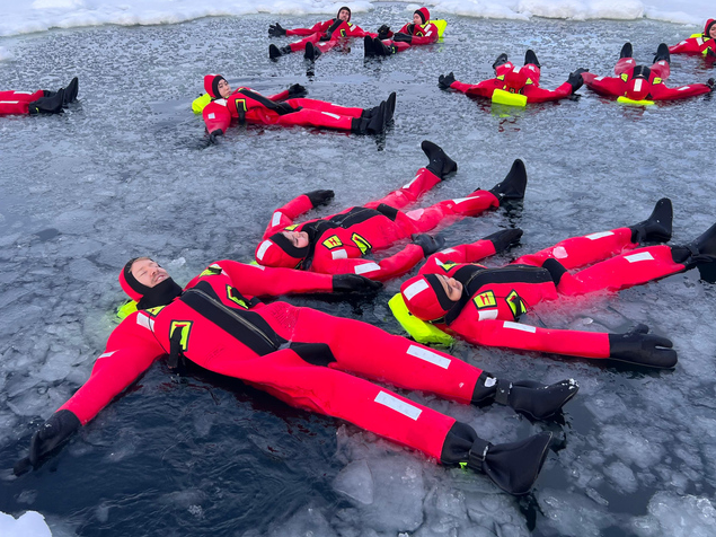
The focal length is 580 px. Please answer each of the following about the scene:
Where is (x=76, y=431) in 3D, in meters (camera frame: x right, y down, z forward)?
(-1.76, 1.02, 3.54)

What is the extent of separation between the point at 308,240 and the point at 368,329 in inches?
54.8

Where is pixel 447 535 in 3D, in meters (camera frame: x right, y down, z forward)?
(0.44, 1.34, 2.94)

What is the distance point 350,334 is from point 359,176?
131 inches

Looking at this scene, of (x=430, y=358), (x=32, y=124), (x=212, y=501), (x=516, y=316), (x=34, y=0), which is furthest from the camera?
(x=34, y=0)

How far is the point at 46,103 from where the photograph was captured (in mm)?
8827

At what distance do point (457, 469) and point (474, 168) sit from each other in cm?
452

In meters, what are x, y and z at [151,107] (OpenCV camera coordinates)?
(-3.29, -2.56, 9.10)

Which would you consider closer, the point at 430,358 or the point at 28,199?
the point at 430,358

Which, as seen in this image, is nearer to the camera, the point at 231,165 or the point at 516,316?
the point at 516,316

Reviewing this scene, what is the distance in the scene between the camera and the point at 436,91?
968 cm

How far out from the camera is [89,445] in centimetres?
346

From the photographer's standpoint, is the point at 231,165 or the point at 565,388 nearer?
the point at 565,388

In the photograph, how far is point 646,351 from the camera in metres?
3.90

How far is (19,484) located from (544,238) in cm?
461

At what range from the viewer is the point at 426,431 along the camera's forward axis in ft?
10.6

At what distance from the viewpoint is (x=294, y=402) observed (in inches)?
145

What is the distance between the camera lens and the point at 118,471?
3290 mm

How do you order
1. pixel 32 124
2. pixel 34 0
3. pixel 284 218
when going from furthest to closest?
pixel 34 0
pixel 32 124
pixel 284 218

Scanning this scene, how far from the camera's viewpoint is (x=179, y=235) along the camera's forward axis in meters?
5.76

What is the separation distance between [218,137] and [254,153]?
2.66ft

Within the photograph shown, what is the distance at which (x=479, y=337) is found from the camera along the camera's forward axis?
417cm

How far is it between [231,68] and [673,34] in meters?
9.85
